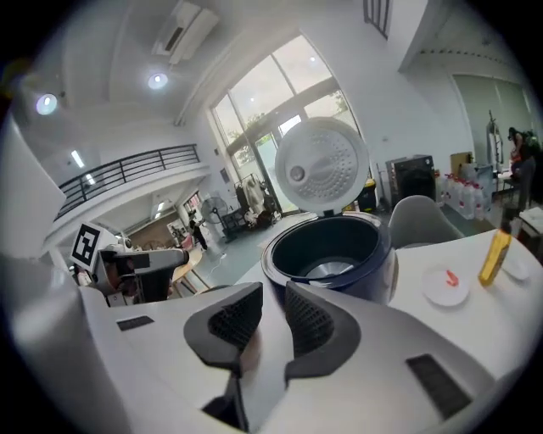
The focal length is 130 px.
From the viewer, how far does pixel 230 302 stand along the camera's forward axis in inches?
2.80

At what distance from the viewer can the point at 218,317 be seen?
62 millimetres

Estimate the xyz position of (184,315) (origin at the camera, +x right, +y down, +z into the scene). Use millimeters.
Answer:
(-52, 52, 53)

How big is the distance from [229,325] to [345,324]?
0.233 ft

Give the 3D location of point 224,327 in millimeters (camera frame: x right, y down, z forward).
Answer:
(-34, 68, 66)

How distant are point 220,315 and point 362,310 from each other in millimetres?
81

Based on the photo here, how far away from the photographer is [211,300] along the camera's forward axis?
7.0 centimetres

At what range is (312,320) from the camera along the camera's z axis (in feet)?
0.23

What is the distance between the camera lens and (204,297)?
71 mm

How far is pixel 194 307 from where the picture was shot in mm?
61

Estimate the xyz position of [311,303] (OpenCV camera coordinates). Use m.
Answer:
(0.021, 0.050, 0.070)

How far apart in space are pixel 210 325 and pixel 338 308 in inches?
2.77

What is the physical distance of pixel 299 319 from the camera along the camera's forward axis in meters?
0.08

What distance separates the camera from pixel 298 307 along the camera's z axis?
0.08m

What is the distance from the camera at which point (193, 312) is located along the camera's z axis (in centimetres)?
5.7
